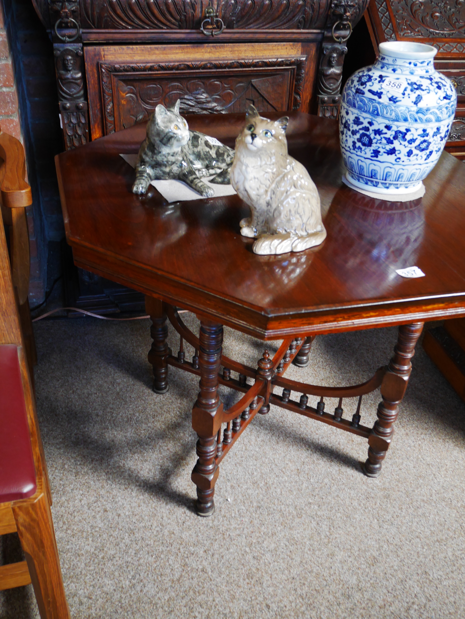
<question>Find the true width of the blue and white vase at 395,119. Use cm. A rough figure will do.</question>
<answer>about 27 centimeters</answer>
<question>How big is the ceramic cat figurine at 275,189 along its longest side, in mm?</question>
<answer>about 334 millimeters</answer>
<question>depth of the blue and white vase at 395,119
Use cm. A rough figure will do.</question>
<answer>about 200 centimeters</answer>
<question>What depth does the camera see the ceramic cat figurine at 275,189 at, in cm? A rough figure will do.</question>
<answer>about 187 centimeters</answer>
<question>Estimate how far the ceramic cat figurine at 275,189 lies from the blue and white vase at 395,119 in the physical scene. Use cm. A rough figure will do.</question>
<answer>about 37 centimeters</answer>
